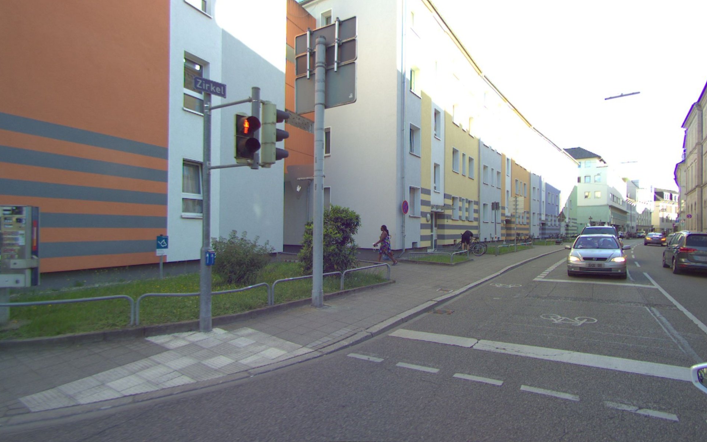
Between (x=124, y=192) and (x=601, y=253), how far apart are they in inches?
545

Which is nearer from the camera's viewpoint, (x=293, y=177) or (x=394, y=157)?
(x=293, y=177)

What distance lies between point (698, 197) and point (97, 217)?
49303mm

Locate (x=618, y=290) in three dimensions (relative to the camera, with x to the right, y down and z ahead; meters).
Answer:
(6.63, 1.66, 9.00)

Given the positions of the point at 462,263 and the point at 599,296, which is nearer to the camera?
the point at 599,296

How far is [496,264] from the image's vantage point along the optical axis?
588 inches

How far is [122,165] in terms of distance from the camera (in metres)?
8.43

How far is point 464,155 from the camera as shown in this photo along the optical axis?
77.6 feet

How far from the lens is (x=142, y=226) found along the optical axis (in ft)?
29.0

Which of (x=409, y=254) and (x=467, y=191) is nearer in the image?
(x=409, y=254)

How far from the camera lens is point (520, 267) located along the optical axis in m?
14.8

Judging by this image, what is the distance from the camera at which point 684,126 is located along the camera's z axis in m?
43.2

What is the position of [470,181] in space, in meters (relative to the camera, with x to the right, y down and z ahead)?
(8.00, -2.62, 24.78)

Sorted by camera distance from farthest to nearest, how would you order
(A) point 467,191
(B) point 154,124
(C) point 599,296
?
(A) point 467,191, (B) point 154,124, (C) point 599,296

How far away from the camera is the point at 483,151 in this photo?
27.3 meters

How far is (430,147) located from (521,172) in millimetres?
22112

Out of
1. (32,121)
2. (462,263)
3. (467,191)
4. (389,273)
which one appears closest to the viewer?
(32,121)

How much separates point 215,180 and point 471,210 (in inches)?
746

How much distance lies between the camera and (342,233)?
9.44 metres

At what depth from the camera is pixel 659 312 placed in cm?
663

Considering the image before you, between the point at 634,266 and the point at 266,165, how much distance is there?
15.7m

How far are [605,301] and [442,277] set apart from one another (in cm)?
447

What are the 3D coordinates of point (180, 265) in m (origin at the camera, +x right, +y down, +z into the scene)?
(-4.70, 1.16, 9.93)
